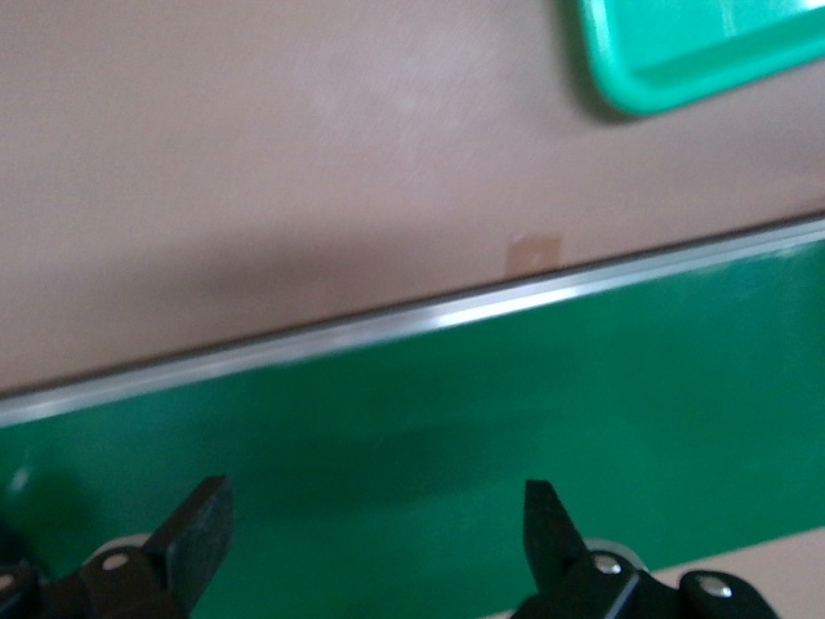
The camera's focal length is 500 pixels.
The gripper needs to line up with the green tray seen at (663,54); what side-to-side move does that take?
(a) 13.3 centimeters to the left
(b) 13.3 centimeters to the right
b

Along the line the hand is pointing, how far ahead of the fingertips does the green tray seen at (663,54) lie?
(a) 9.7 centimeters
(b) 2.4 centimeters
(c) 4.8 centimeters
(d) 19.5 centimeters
a

